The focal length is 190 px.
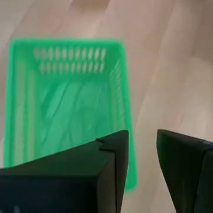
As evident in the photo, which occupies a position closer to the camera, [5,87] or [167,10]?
[5,87]

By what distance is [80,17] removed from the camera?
28.8 cm

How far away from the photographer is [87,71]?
0.803 ft

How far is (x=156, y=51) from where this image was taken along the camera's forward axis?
284 millimetres

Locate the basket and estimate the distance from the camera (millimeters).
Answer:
(66, 106), 244 millimeters

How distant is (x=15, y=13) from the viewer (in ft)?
0.916

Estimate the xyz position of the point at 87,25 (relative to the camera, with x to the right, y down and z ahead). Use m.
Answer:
(-0.027, -0.118, 0.285)

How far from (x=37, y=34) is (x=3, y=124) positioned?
128mm

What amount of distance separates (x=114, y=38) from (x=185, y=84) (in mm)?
125

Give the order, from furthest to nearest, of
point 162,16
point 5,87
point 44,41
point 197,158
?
point 162,16 > point 5,87 > point 44,41 > point 197,158

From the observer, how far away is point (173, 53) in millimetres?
286

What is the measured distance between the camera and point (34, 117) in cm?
23.2

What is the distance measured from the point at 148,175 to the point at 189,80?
15.0cm

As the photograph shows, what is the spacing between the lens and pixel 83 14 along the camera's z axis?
0.290m

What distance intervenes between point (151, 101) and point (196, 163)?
0.659 feet

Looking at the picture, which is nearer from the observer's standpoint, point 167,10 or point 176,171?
point 176,171

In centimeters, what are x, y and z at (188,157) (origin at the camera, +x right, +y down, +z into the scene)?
(3.0, 1.9, 6.7)

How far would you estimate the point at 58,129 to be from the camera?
0.769 feet
